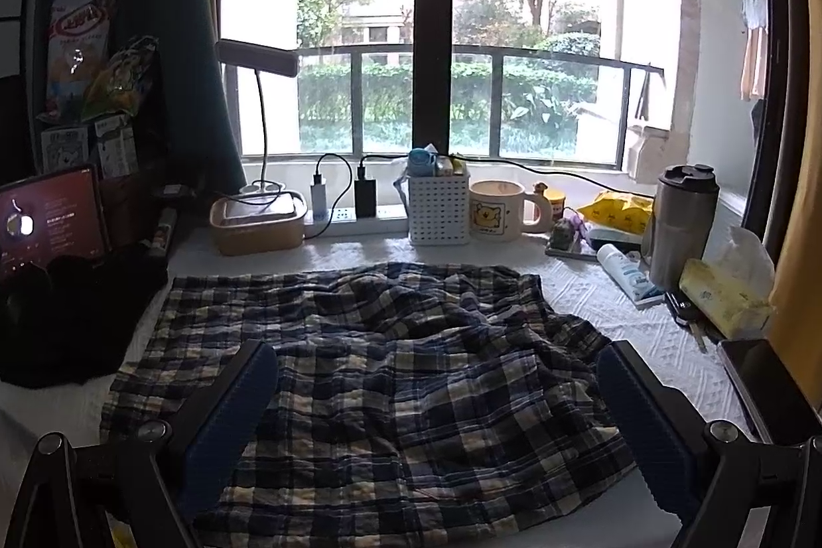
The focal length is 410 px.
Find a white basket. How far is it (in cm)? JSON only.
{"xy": [439, 203], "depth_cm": 63.0}
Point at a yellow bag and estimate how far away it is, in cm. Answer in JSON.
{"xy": [623, 211], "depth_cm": 60.2}
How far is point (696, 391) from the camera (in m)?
0.317
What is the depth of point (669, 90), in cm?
190.2
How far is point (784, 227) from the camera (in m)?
0.566
